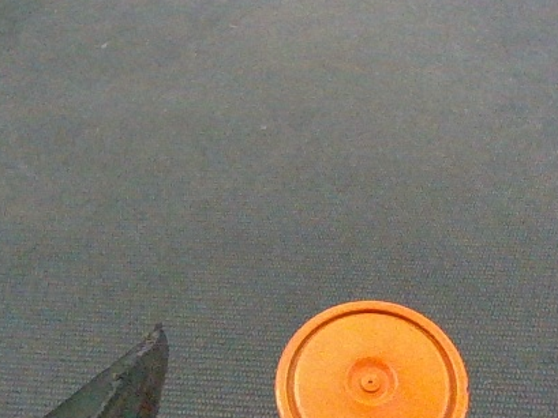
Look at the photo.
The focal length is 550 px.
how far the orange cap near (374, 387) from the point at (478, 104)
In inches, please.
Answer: approx. 10.8 in
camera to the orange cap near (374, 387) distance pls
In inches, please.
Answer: approx. 4.7 in
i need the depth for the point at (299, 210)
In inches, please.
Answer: approx. 11.2 in
